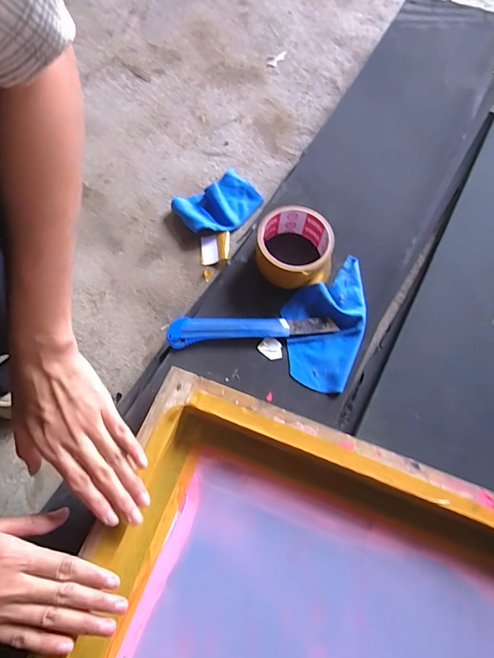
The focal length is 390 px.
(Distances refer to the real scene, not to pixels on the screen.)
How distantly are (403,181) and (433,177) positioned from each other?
0.136 ft

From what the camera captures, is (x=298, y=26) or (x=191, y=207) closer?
(x=191, y=207)

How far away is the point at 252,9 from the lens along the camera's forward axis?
71.0 cm

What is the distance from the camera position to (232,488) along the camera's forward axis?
14.96 inches

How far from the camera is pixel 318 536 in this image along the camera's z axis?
1.193ft

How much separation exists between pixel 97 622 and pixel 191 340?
25.8 centimetres

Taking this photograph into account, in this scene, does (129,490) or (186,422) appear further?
(186,422)

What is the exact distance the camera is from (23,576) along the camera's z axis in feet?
0.970

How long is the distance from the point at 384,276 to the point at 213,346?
0.235 metres

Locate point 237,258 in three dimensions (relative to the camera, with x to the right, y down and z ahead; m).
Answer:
(-0.012, -0.088, 0.486)

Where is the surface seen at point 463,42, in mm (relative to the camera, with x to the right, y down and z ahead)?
(352, -466, 636)

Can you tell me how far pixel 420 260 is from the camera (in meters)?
0.556

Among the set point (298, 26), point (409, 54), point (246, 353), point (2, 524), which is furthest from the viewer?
point (298, 26)

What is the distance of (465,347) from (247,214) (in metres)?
0.332

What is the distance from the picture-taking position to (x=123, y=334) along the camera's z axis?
47.9cm

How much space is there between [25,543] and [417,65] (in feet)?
2.670

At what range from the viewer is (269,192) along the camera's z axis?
0.570m

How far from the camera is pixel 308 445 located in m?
0.366

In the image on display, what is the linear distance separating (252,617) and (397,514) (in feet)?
0.533

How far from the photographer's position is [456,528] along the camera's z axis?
37.3 cm

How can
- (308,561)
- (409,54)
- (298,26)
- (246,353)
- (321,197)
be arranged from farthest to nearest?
(298,26)
(409,54)
(321,197)
(246,353)
(308,561)

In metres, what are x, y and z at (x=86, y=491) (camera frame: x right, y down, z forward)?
(-0.129, 0.130, 0.313)
